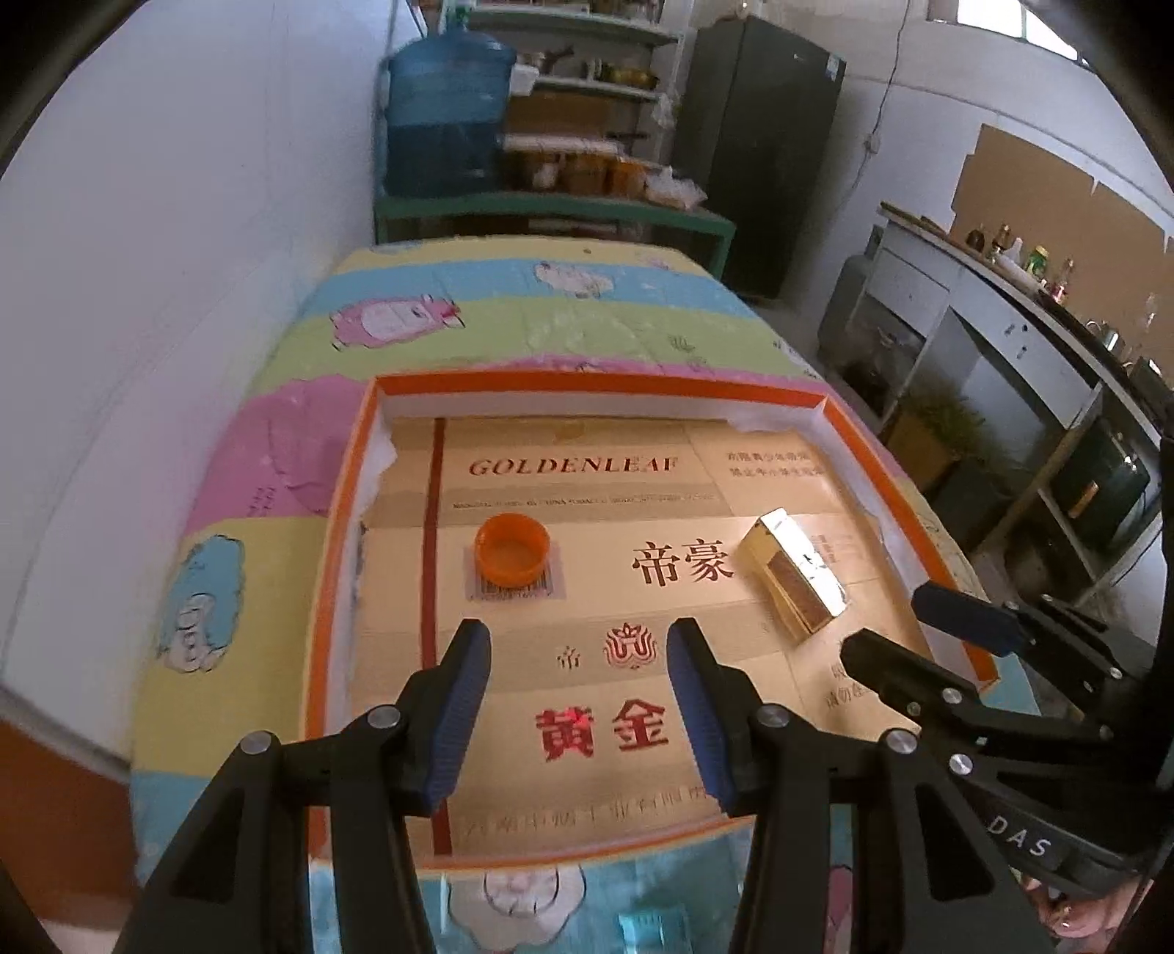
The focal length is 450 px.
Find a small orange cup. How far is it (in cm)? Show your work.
Position in the image: (511, 544)
Opposite edges: (476, 537), (544, 563)
Span in the image = sqrt((544 - 476)^2 + (563 - 537)^2) = 73 px
Physical span: about 3.0 cm
Distance = focal length * physical span / span in the image = 450 * 3.0 / 73 = 18.5 cm
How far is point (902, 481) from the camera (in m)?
0.292
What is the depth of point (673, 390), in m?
0.265
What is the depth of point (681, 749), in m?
0.148
